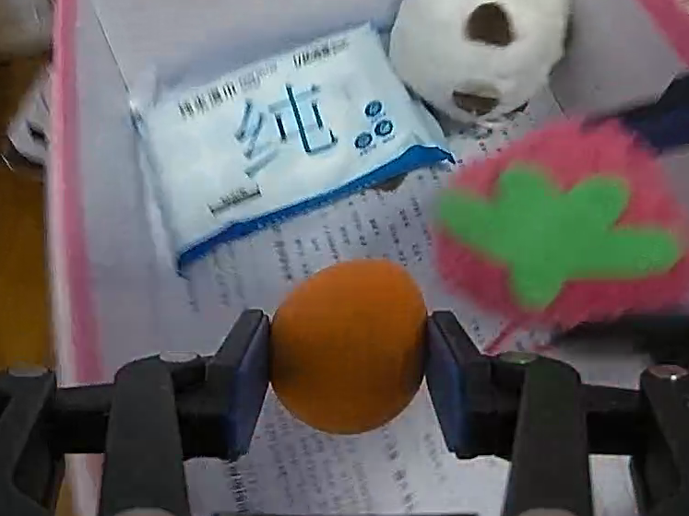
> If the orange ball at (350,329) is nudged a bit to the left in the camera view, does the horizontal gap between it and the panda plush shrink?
no
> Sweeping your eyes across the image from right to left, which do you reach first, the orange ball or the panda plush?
the panda plush
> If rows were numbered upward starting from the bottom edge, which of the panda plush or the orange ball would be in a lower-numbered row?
the orange ball
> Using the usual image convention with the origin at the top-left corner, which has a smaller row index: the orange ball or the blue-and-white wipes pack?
the blue-and-white wipes pack
